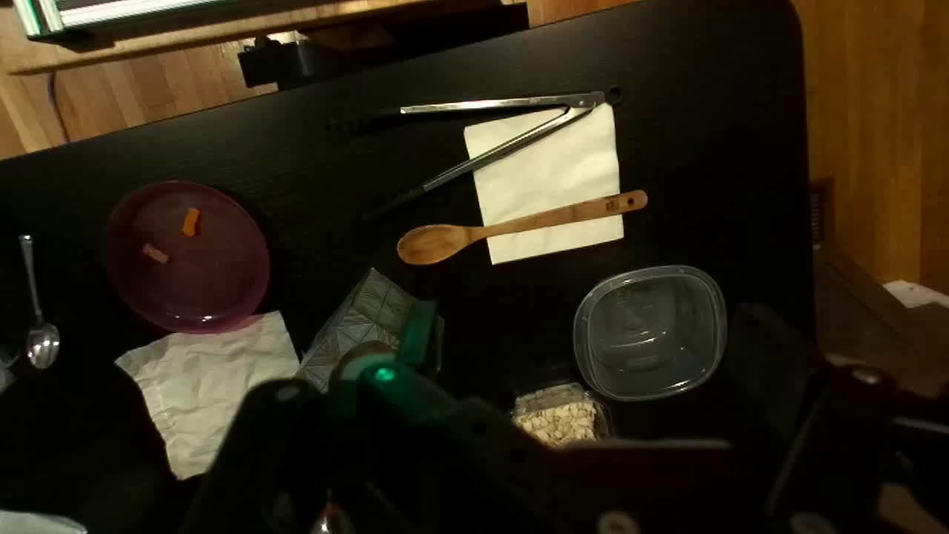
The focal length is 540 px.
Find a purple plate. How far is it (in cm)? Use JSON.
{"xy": [193, 286], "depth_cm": 65.8}
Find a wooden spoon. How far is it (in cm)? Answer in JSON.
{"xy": [519, 223], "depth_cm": 65.5}
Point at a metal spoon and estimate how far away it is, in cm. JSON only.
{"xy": [43, 345], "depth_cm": 65.5}
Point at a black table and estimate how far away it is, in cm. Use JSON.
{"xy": [703, 110], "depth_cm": 62.5}
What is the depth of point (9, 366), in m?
0.667
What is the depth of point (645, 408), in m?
0.735
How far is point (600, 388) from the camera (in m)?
0.650
